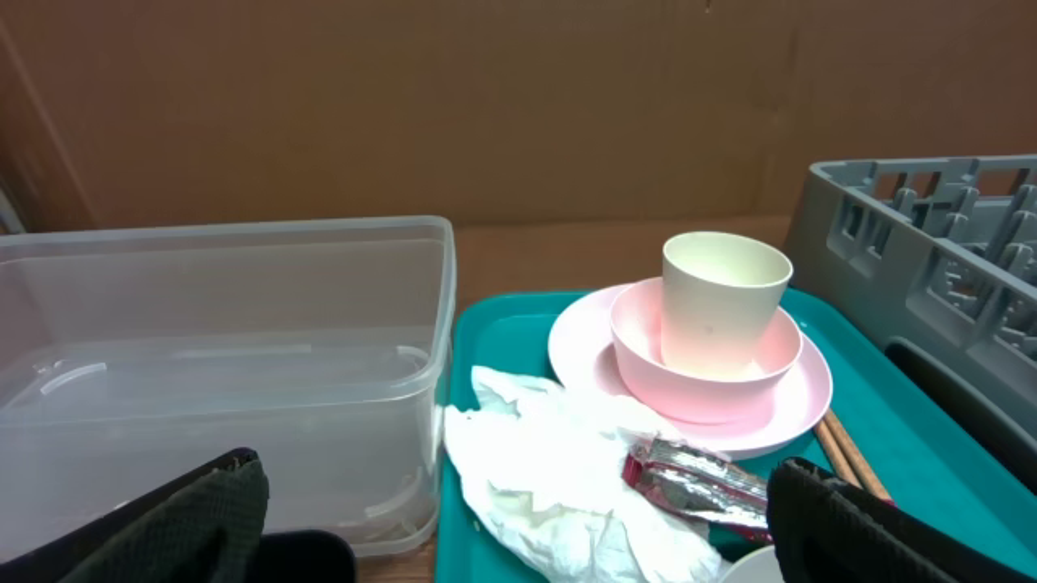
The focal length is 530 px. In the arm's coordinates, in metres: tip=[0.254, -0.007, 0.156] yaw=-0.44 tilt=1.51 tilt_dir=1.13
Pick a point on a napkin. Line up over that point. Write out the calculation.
Napkin: at (538, 447)
Where the gripper would land: below the picture
Gap right in the picture ≈ 0.010 m
Gap up in the picture ≈ 0.144 m
Picture right, in the arm's axes = (cos(yaw), sin(yaw)) = (cos(-0.44), sin(-0.44)) = (0.905, -0.426)
Picture up, in the arm's axes = (-sin(yaw), cos(yaw)) = (0.426, 0.905)
Move = gap right × picture right + gap up × picture up = 0.010 × (0.905, -0.426) + 0.144 × (0.426, 0.905) = (0.070, 0.126) m
New position = tip + move = (0.254, -0.007) + (0.070, 0.126) = (0.324, 0.119) m
Distance to move = √(0.070² + 0.126²) = 0.144 m
Lined up before moving (within 0.02 m)? 0.144 ≥ 0.02, so no
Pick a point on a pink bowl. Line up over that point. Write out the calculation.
Pink bowl: at (692, 399)
Where the gripper would land: below the picture
Gap right in the picture ≈ 0.099 m
Gap up in the picture ≈ 0.167 m
Picture right, in the arm's axes = (cos(yaw), sin(yaw)) = (cos(-0.44), sin(-0.44)) = (0.905, -0.426)
Picture up, in the arm's axes = (-sin(yaw), cos(yaw)) = (0.426, 0.905)
Move = gap right × picture right + gap up × picture up = 0.099 × (0.905, -0.426) + 0.167 × (0.426, 0.905) = (0.161, 0.109) m
New position = tip + move = (0.254, -0.007) + (0.161, 0.109) = (0.415, 0.102) m
Distance to move = √(0.161² + 0.109²) = 0.194 m
Lined up before moving (within 0.02 m)? 0.194 ≥ 0.02, so no
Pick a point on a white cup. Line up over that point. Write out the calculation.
White cup: at (725, 269)
Where the gripper would land: below the picture
Gap right in the picture ≈ 0.134 m
Gap up in the picture ≈ 0.240 m
Picture right, in the arm's axes = (cos(yaw), sin(yaw)) = (cos(-0.44), sin(-0.44)) = (0.905, -0.426)
Picture up, in the arm's axes = (-sin(yaw), cos(yaw)) = (0.426, 0.905)
Move = gap right × picture right + gap up × picture up = 0.134 × (0.905, -0.426) + 0.240 × (0.426, 0.905) = (0.224, 0.160) m
New position = tip + move = (0.254, -0.007) + (0.224, 0.160) = (0.478, 0.153) m
Distance to move = √(0.224² + 0.160²) = 0.275 m
Lined up before moving (within 0.02 m)? 0.275 ≥ 0.02, so no
